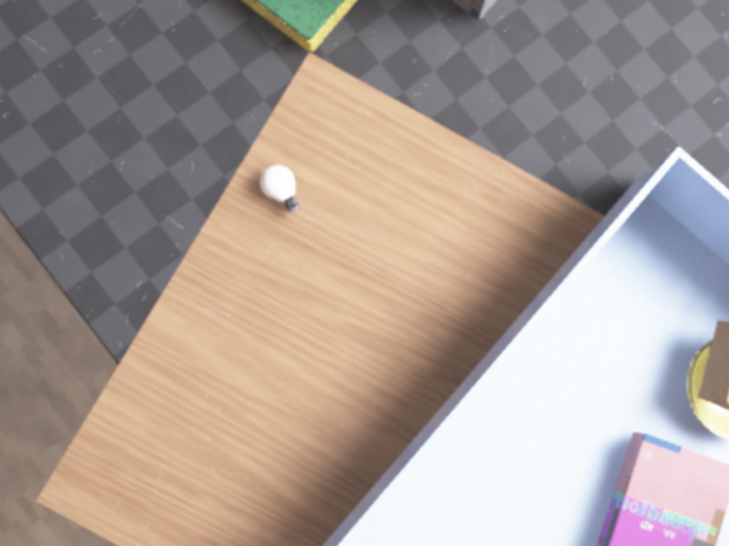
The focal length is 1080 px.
Say the depth of the surface at (274,248). Answer in inches.
34.9 inches.
Say the depth of the surface at (317,4). Answer in inches.
34.4 inches.
Is the surface at (715,510) more than 71 inches from where the picture was taken?
No.
Distance of the surface at (146,18) relative to the surface at (715,510) in inches?
23.9 inches.
Please compute the straight-line distance between the surface at (274,248) and the surface at (721,100). Answer in inches.
15.9 inches.
